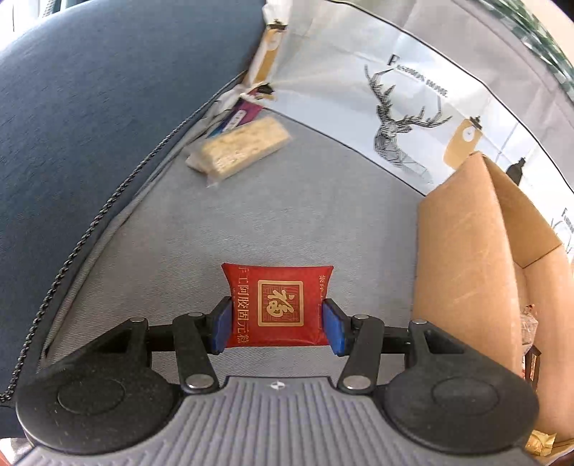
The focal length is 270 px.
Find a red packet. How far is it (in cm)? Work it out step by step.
Location: (276, 301)
Opposite edges: (275, 346), (277, 267)
Size in pixels = √((277 − 275)² + (346 − 267)²) = 79 px
True size ≈ 4.5 cm
Distance from the camera = focal length × true size ÷ size in pixels = 270 × 4.5 ÷ 79 = 15.4 cm
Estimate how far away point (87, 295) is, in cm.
17.0
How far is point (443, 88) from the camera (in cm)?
37.2
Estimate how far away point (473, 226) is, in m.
0.22
